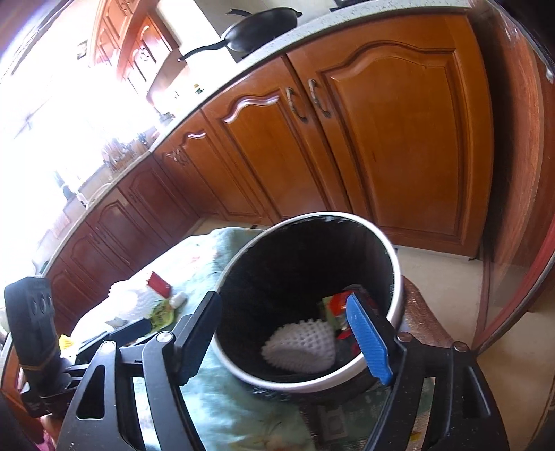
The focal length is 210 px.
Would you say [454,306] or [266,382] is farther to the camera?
[454,306]

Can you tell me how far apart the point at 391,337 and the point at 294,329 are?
18.0 cm

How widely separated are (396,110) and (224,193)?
3.115ft

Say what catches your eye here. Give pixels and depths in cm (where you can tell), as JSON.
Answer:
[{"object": "red packet", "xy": [159, 283], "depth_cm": 31.9}, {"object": "black frying pan", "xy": [260, 27]}, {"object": "white foam fruit net", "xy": [299, 353]}, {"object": "black liner", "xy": [370, 263], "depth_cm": 23.7}]

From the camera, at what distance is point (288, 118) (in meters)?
0.544

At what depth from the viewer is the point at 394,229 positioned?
0.642 meters

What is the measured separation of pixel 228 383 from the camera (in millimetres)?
171

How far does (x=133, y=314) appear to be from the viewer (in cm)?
25.2

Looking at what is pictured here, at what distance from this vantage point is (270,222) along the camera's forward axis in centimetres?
107.7

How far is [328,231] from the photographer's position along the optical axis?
0.849ft

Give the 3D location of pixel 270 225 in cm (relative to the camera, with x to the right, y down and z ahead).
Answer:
(-5.7, -6.4, 110.8)

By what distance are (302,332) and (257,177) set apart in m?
0.724

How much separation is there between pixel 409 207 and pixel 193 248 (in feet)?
1.887

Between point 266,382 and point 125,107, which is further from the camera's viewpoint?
point 125,107

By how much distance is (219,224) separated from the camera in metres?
1.440

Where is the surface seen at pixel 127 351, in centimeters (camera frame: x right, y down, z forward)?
(-6.5, 4.8, 6.3)

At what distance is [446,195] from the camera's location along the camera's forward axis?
1.417 feet

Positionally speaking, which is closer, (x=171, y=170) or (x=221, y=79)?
(x=221, y=79)
